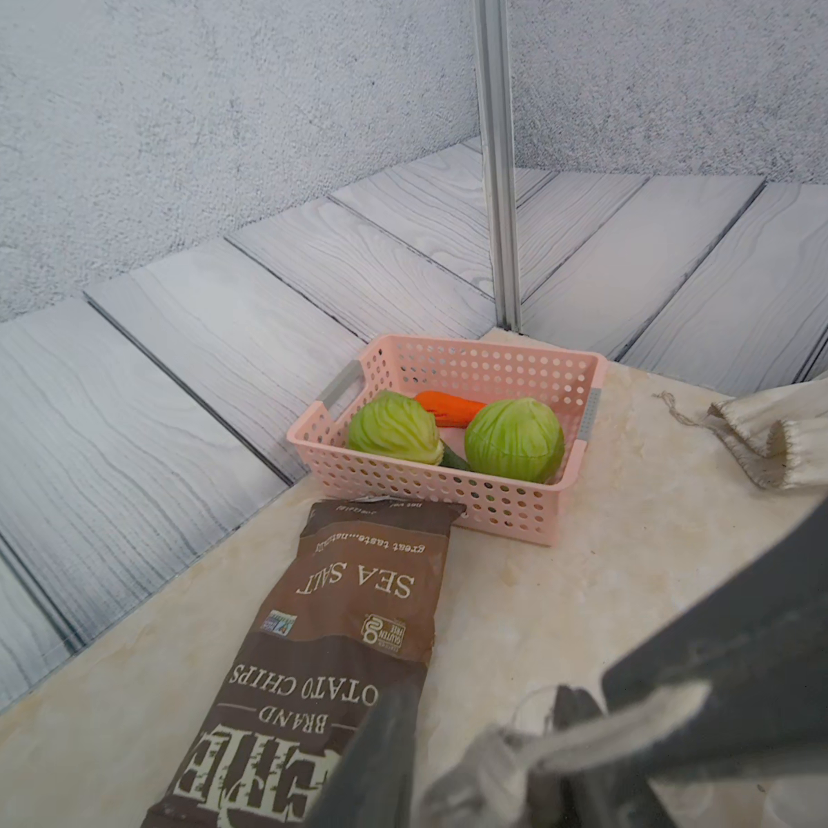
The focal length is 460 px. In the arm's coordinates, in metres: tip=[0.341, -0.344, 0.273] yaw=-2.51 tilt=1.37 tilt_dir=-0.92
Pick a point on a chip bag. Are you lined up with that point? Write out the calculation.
Chip bag: at (359, 608)
Going straight down, the gripper lands: below the image
Offset right in the image ≈ -0.101 m
Offset up in the image ≈ 0.153 m
Image right, in the arm's axes = (cos(yaw), sin(yaw)) = (cos(-2.51), sin(-2.51)) = (-0.807, -0.590)
Image up, in the arm's axes = (-sin(yaw), cos(yaw)) = (0.590, -0.807)
Move = offset right × image right + offset up × image up = -0.101 × (-0.807, -0.590) + 0.153 × (0.590, -0.807) = (0.172, -0.064) m
New position = tip + move = (0.341, -0.344) + (0.172, -0.064) = (0.513, -0.408) m
Distance to move = √(0.172² + (-0.064)²) = 0.184 m
Lined up (within 0.02 m)? 0.184 ≥ 0.02, so no
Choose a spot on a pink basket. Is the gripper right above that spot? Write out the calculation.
Pink basket: at (438, 495)
Going straight down, the gripper lands: below the image
Offset right in the image ≈ -0.045 m
Offset up in the image ≈ 0.248 m
Image right, in the arm's axes = (cos(yaw), sin(yaw)) = (cos(-2.51), sin(-2.51)) = (-0.807, -0.590)
Image up, in the arm's axes = (-sin(yaw), cos(yaw)) = (0.590, -0.807)
Move = offset right × image right + offset up × image up = -0.045 × (-0.807, -0.590) + 0.248 × (0.590, -0.807) = (0.183, -0.174) m
New position = tip + move = (0.341, -0.344) + (0.183, -0.174) = (0.524, -0.518) m
Distance to move = √(0.183² + (-0.174)²) = 0.253 m
Lined up (within 0.02 m)? 0.253 ≥ 0.02, so no
